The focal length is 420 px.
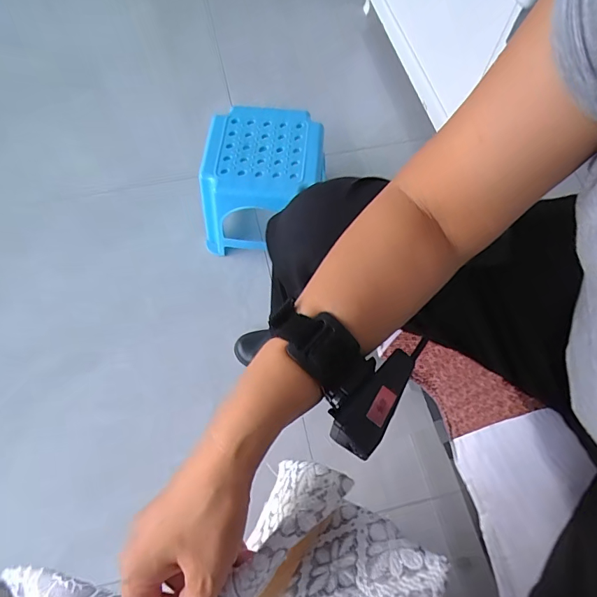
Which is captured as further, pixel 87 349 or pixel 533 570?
pixel 87 349

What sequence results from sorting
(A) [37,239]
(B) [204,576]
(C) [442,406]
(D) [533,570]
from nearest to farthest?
(B) [204,576] → (D) [533,570] → (C) [442,406] → (A) [37,239]

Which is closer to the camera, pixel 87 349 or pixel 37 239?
pixel 87 349

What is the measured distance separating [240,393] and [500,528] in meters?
0.43

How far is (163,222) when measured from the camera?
38.39 inches

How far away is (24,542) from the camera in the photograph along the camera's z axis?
70.1 centimetres

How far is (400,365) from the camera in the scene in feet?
0.92

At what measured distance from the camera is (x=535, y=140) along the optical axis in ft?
0.75

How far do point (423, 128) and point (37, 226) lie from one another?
1296 millimetres

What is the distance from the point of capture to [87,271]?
896 millimetres

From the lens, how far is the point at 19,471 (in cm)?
73.7

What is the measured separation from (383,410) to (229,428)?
0.10 metres

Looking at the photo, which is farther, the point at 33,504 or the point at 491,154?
the point at 33,504

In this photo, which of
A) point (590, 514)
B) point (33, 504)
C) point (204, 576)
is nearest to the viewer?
point (204, 576)

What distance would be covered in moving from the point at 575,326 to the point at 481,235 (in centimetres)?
14.2

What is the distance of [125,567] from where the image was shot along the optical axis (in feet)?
0.73

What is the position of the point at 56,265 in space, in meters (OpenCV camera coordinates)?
(-0.521, -0.071, 0.899)

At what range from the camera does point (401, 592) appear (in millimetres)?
262

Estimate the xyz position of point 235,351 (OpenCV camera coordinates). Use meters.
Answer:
(-0.126, 0.105, 0.832)

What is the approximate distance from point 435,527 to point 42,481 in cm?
69.1

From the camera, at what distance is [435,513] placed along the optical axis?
0.73 meters

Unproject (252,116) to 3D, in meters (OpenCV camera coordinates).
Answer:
(-0.095, -0.370, 0.851)

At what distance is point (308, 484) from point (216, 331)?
0.58m
